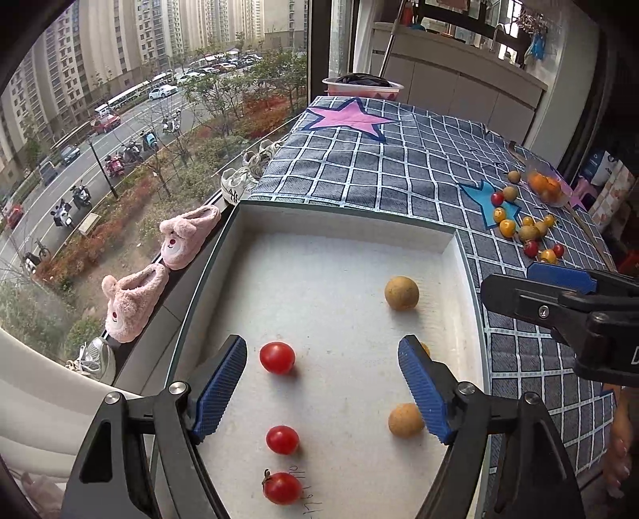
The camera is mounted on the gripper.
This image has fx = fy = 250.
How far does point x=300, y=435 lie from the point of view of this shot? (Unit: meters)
about 0.135 m
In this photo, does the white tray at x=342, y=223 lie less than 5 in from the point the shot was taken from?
no
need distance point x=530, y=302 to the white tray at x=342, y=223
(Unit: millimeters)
about 170 mm
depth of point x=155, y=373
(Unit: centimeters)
about 61.5 cm
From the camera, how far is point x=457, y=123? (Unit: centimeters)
about 45.5 cm
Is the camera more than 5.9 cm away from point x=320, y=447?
yes
